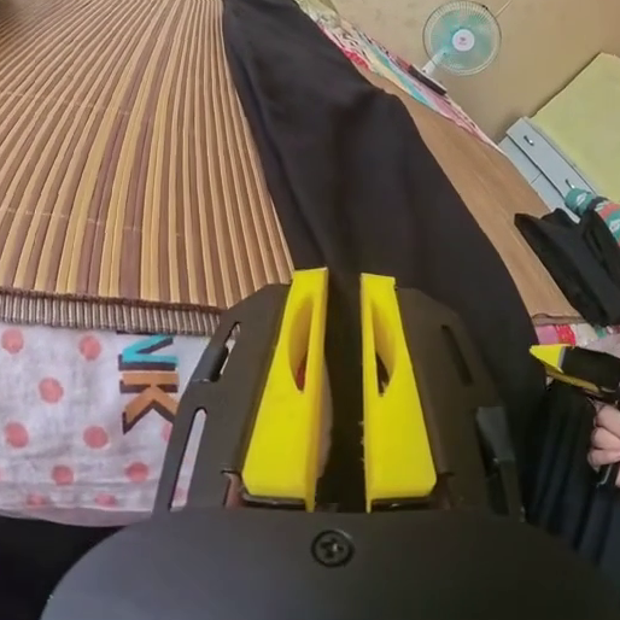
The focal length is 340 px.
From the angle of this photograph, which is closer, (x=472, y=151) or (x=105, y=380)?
(x=105, y=380)

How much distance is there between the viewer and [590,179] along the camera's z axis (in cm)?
163.7

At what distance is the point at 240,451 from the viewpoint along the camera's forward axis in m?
0.070

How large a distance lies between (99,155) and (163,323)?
11.7cm

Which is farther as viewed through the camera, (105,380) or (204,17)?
(204,17)

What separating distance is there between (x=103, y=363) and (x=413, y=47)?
2.072 metres

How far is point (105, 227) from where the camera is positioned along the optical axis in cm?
14.7

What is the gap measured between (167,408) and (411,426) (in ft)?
0.336

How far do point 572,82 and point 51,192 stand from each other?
9.917 feet

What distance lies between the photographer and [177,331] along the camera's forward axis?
0.142m

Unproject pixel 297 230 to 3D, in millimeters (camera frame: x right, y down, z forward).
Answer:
(-9, -51, 217)

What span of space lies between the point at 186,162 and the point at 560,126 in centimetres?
272.9

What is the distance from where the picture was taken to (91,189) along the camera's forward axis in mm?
152

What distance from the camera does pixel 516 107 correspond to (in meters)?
1.892

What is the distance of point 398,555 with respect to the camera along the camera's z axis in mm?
46

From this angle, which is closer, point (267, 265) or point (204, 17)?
point (267, 265)

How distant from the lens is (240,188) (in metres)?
0.218

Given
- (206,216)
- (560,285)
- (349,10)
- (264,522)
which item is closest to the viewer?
(264,522)

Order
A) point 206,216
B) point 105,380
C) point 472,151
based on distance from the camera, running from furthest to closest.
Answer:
point 472,151 > point 206,216 > point 105,380

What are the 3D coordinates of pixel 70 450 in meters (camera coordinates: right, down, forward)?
(-0.094, 0.055, 0.109)

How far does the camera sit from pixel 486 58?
1226 millimetres

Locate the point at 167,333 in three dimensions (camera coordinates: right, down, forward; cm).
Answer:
(-6.2, 1.1, 14.1)

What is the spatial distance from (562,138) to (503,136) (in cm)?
46.4
